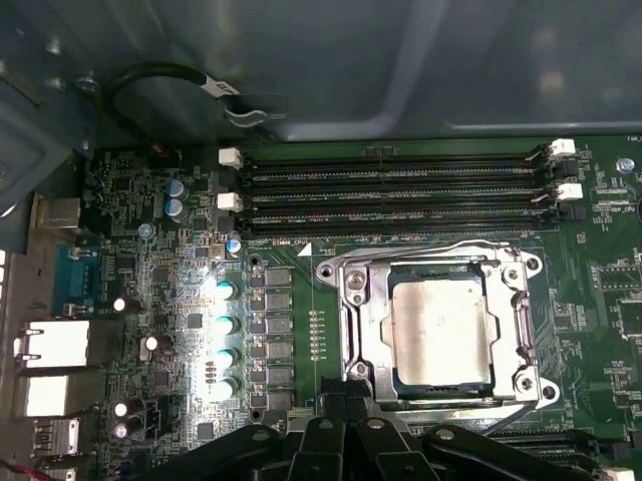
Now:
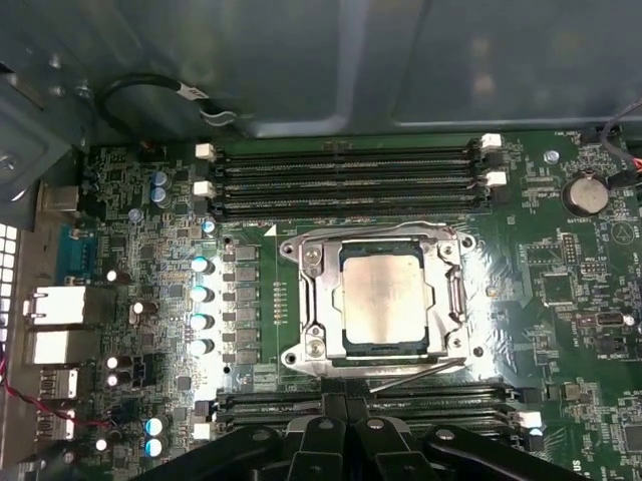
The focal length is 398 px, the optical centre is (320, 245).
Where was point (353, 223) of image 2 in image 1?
[401, 242]
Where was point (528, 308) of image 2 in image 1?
[603, 341]
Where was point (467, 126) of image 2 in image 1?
[531, 130]
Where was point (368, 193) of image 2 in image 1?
[418, 207]
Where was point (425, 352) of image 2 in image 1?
[490, 394]
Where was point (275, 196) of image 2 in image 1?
[309, 210]
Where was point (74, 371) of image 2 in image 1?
[75, 421]
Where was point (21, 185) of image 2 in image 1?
[11, 199]
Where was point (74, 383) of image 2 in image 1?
[75, 435]
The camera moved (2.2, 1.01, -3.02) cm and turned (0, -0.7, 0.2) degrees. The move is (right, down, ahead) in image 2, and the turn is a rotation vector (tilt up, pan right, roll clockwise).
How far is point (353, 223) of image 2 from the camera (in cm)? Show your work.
In image 1: (401, 242)
Lens distortion: small
Without the rotation = (401, 242) rotated by (0, 0.7, -0.2) degrees = (406, 242)
Shift in x = 406 - 353 = 53 px
Pixels from centre = 406 - 320 = 86 px
Depth = (focal length * move right - pixels from centre * move ahead) / shift = (398 * 2.2 - 86 * (-3.02)) / 53 = (875.6 - (-259.72)) / 53 = 1135.32 / 53 = 21.4 cm
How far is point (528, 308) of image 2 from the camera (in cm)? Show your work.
In image 1: (603, 341)
Lens distortion: small
Without the rotation = (603, 341) rotated by (0, 0.7, -0.2) degrees = (611, 341)
Shift in x = 611 - 528 = 83 px
Pixels from centre = 611 - 320 = 291 px
Depth = (focal length * move right - pixels from centre * move ahead) / shift = (398 * 2.2 - 291 * (-3.02)) / 83 = (875.6 - (-878.82)) / 83 = 1754.42 / 83 = 21.1 cm
